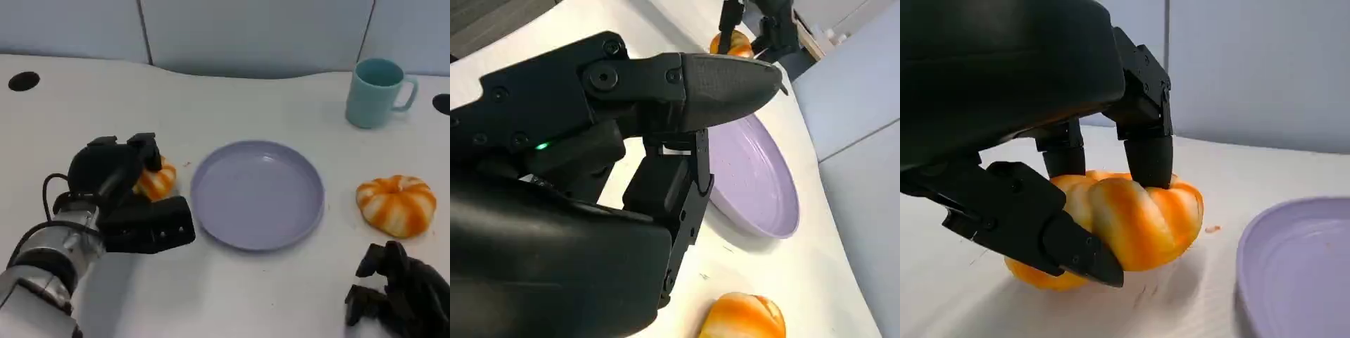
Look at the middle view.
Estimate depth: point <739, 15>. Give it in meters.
It's roughly 0.374 m from the lens.
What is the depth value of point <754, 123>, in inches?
Close to 15.2 in.
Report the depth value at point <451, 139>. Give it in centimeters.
It's about 6.2 cm away.
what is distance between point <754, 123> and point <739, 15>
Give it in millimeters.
Straight line: 150 mm.
